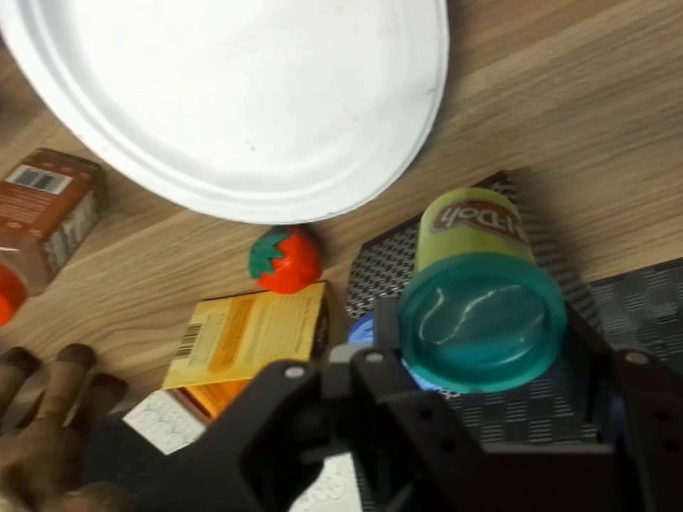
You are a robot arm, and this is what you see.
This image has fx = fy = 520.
Which 3D move takes the white plate at <253, 104> to the teal lid at <484, 321>, stated as camera left/right, up/down and forward/back distances? [inches] Count left and down and forward as positive.

[-3.9, 4.1, -5.7]

Based on the photo, is the teal lid too wide to grip with fingers that open to 1.3 inches?

yes

